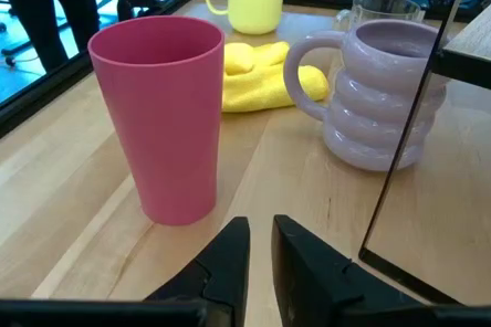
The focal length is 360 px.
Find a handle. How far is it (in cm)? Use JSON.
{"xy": [327, 38], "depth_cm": 29.0}
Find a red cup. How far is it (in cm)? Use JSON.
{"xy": [155, 53], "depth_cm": 23.7}
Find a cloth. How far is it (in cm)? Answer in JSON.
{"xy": [253, 64], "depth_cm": 43.1}
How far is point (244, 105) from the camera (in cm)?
36.9
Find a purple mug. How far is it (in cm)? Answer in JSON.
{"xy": [359, 128], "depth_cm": 28.4}
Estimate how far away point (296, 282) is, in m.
0.079
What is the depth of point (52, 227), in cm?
26.7
